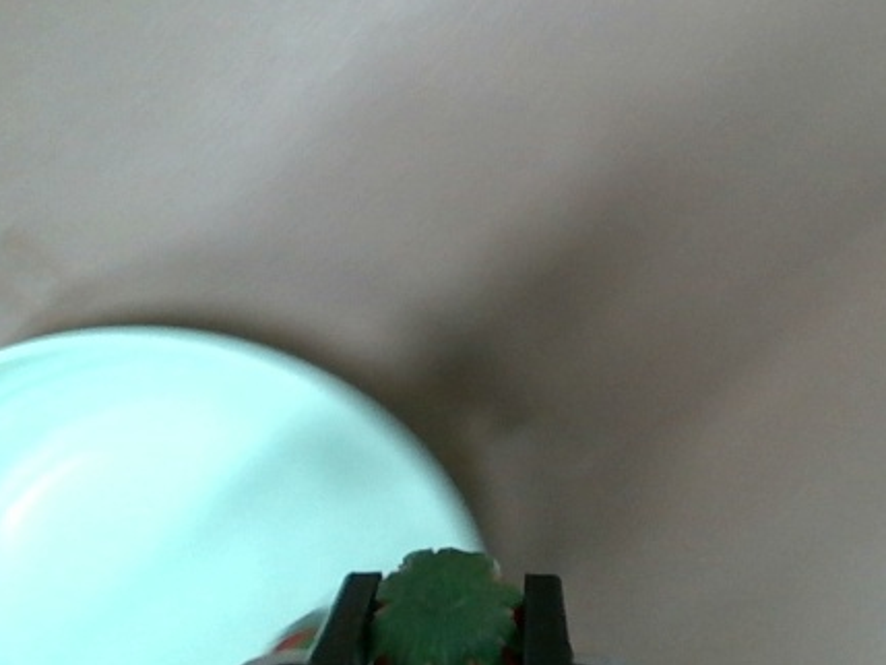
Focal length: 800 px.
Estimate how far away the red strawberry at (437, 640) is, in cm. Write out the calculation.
True size ≈ 2.5 cm
Edges: (372, 640), (519, 640)
Size in pixels = 519 - 372 = 147 px
Depth = focal length * true size / size in pixels = 800 * 2.5 / 147 = 13.6 cm
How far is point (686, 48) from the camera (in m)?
0.230
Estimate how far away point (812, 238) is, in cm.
24.7
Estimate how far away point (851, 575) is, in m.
0.281
